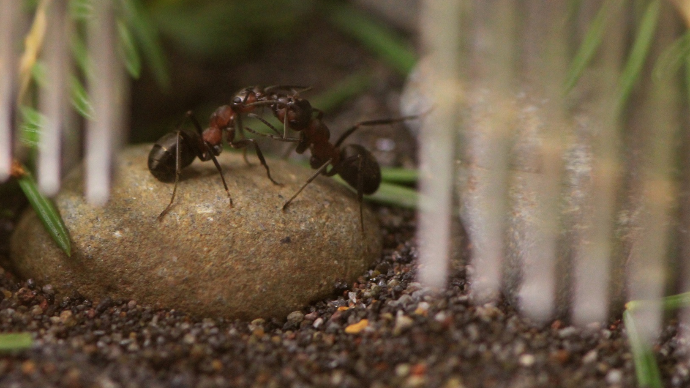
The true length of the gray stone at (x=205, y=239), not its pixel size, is 2.0 centimeters.
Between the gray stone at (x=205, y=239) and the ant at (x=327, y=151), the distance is 1.3 centimeters.
